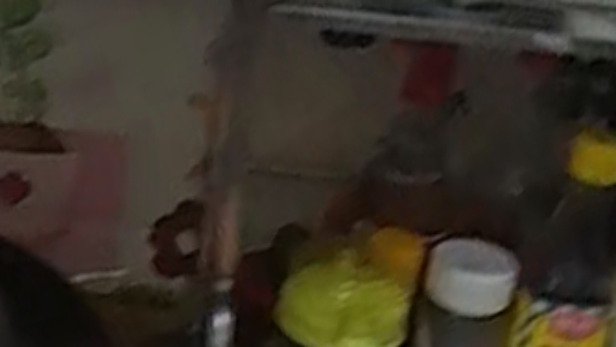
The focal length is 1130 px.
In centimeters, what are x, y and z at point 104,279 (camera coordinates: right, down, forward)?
(-15.9, 8.3, 87.3)

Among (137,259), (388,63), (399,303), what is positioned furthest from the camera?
(137,259)

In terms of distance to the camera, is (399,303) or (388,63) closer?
(399,303)

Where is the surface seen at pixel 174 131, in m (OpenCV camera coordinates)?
(-0.099, -0.031, 0.827)

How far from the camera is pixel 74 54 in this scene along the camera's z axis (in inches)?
30.91

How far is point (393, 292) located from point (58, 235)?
0.300 m

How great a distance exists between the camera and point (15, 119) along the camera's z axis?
0.813 meters

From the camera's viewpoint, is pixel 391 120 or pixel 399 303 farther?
pixel 391 120

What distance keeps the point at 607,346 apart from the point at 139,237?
1.132 ft

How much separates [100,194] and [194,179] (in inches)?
2.98

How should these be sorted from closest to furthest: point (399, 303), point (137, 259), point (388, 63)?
point (399, 303), point (388, 63), point (137, 259)

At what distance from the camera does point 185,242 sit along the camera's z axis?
33.79 inches

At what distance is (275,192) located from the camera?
847 millimetres

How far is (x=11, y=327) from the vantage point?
25.65 inches

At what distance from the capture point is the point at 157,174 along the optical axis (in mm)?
839

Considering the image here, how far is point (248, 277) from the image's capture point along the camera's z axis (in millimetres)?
742

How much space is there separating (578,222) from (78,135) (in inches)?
14.13

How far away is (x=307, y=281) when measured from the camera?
2.243 ft

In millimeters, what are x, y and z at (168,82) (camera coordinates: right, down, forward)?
(-103, -67, 826)

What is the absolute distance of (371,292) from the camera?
0.681 m

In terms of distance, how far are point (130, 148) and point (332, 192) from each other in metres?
0.155

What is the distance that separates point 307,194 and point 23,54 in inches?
9.23

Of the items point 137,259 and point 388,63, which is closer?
point 388,63
